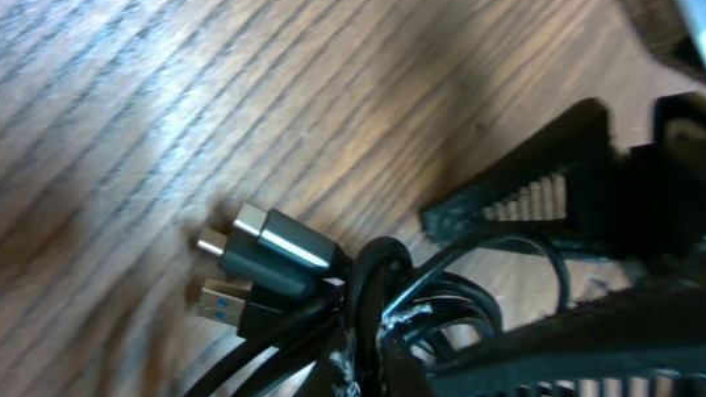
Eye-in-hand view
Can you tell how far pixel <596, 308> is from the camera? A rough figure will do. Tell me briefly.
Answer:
The z-distance from the camera to pixel <596, 308> is 8 centimetres.
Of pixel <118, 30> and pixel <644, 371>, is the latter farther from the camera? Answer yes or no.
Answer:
no
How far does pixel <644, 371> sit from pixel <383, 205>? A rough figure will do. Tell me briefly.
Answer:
The direct distance between pixel <383, 205> and pixel <644, 371> works out to 10 centimetres.
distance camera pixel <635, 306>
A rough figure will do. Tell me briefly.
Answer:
The camera is separated from pixel <635, 306> by 8 centimetres.
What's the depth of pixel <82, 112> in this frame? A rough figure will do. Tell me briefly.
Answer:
From the viewpoint of this photo, pixel <82, 112> is 11 centimetres away.
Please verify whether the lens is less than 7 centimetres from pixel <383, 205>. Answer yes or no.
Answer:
no
